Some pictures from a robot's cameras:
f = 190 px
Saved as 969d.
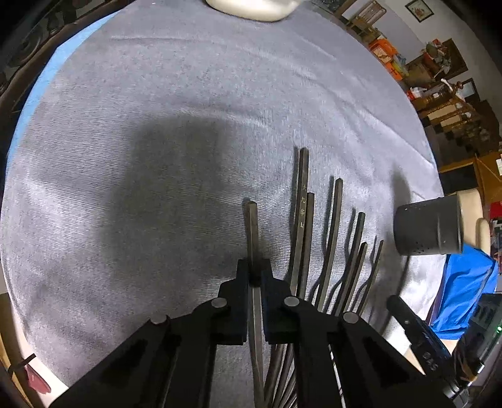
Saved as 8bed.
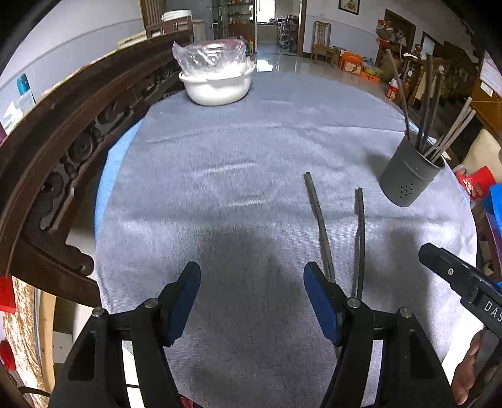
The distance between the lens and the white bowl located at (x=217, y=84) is 0.322 m.
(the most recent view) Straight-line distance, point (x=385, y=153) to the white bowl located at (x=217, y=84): 0.365 m.
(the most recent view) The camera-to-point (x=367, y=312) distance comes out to 0.063 m.
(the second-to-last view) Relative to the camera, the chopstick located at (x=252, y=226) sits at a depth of 0.133 m.
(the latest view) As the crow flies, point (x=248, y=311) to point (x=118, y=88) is 0.493 m.
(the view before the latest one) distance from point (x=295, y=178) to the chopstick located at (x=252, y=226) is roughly 0.054 m
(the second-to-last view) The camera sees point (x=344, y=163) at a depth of 0.179 m.
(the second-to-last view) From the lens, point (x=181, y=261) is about 0.114 m away.
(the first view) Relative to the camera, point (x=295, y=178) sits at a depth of 0.152 m.
